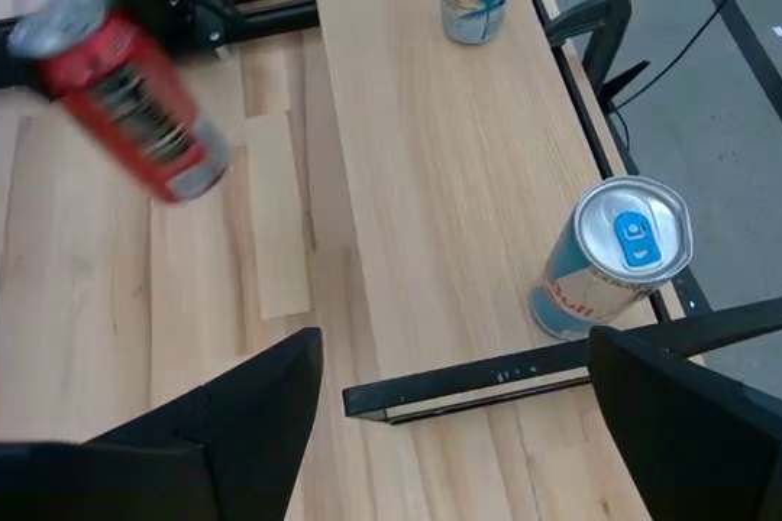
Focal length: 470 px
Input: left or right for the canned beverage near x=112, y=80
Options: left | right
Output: left
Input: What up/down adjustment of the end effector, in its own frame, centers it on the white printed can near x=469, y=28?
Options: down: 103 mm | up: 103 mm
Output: up: 103 mm
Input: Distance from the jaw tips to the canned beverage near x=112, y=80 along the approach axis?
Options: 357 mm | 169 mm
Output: 169 mm
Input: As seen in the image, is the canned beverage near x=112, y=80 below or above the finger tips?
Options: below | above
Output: above
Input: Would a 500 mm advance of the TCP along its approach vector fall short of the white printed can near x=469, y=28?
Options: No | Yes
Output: No
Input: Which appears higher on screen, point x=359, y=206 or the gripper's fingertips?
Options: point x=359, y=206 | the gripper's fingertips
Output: point x=359, y=206
